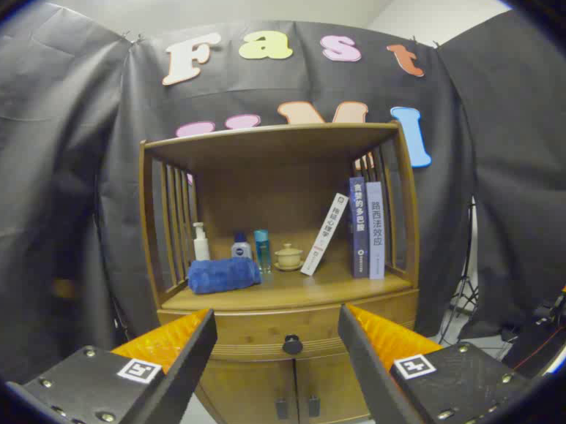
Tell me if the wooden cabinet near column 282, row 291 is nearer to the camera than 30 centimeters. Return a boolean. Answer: False
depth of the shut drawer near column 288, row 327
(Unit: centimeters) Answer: The shut drawer near column 288, row 327 lies at roughly 42.0 centimeters from the camera.
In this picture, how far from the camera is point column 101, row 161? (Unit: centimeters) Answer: The estimated depth of point column 101, row 161 from the camera is 70.4 centimeters.
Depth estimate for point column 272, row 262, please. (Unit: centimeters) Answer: Along the camera's viewing axis, point column 272, row 262 is 77.0 centimeters out.
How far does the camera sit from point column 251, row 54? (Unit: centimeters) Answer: Point column 251, row 54 has a depth from the camera of 83.4 centimeters.
